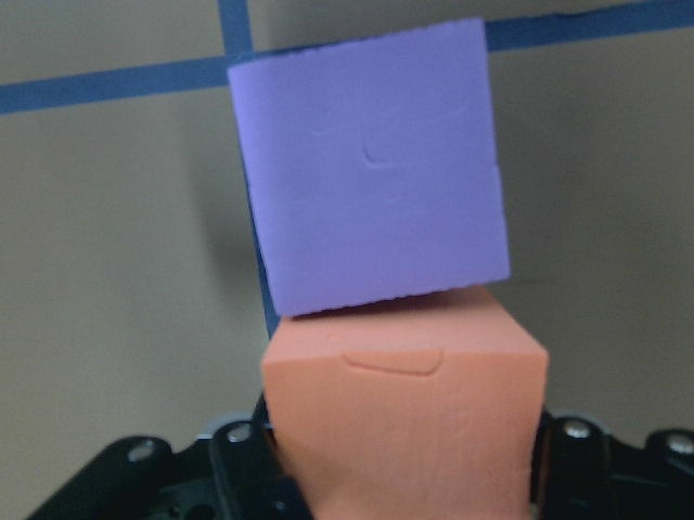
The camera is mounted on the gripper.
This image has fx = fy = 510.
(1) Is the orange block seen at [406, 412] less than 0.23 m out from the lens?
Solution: Yes.
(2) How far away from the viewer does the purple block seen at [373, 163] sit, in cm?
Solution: Close to 11.7 cm.
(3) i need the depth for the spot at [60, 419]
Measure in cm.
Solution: Close to 20.2 cm.
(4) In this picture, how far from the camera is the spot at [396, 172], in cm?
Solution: Roughly 11.7 cm.
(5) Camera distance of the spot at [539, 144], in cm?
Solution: Roughly 17.6 cm from the viewpoint.
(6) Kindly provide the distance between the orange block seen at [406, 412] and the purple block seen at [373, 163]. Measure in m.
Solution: 0.055 m
